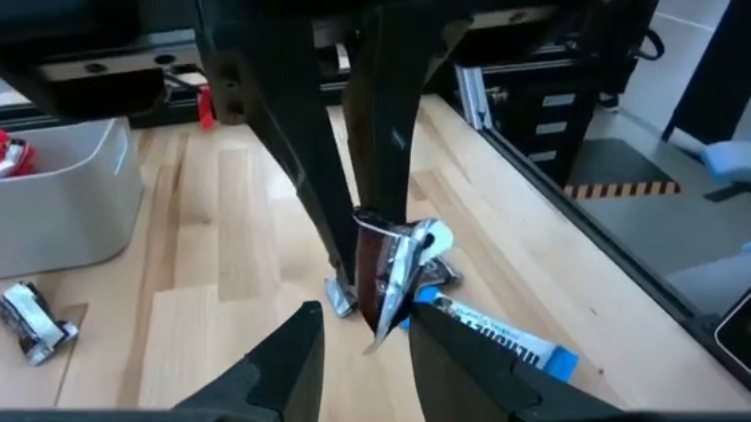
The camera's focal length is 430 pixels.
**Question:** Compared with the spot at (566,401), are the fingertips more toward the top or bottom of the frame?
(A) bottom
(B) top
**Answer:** B

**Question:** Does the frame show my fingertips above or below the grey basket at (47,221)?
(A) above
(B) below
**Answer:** B

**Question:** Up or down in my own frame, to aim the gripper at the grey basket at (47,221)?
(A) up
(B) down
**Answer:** B

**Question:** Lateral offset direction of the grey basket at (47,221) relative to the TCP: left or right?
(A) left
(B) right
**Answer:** A

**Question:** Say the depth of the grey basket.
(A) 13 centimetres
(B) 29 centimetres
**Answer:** B

